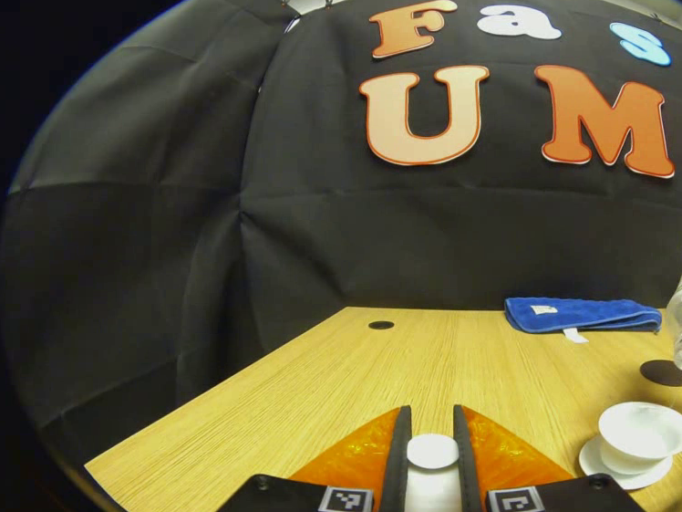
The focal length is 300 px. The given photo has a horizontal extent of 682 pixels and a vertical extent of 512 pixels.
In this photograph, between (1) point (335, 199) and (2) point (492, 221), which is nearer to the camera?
(2) point (492, 221)

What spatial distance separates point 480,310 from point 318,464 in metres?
0.675

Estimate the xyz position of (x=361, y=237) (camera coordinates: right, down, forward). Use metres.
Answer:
(0.051, -0.053, 0.745)

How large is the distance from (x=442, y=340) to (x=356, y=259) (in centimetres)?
34.4

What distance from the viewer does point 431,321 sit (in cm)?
62.2

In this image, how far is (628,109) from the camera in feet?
1.149

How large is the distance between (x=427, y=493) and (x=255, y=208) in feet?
2.540

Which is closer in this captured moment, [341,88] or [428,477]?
[428,477]

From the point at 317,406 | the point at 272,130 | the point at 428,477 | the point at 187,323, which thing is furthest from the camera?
the point at 272,130

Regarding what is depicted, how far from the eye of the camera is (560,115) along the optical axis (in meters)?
0.463

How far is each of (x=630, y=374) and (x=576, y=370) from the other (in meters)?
0.091

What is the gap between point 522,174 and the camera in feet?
1.787

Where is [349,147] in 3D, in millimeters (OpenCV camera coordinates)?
(6, -316, 711)

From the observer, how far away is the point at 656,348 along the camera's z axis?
10.05 inches

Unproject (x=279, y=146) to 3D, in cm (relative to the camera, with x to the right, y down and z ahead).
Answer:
(-18.3, -33.1, 73.2)

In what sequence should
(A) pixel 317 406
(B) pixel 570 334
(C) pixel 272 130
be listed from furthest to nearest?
1. (C) pixel 272 130
2. (B) pixel 570 334
3. (A) pixel 317 406

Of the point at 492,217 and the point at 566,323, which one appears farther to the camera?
the point at 492,217

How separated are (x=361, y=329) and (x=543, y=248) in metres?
0.469

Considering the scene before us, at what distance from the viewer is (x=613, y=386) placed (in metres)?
0.216

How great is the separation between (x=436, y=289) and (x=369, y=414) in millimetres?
476

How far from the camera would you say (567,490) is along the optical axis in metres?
0.038

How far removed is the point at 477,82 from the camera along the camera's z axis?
547 mm

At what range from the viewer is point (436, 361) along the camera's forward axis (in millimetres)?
413
